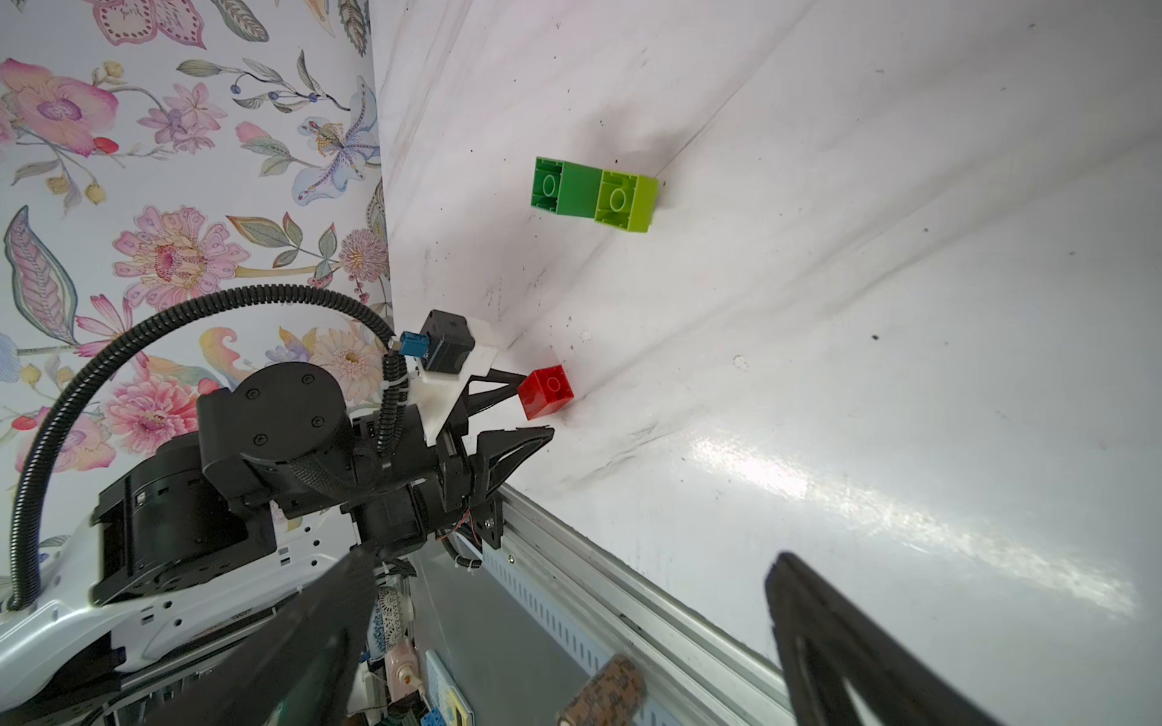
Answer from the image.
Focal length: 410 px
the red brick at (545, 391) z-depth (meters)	0.37
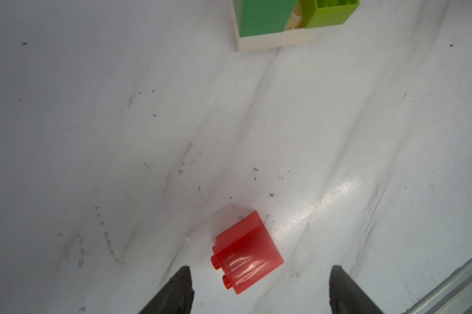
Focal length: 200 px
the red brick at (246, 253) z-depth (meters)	0.13
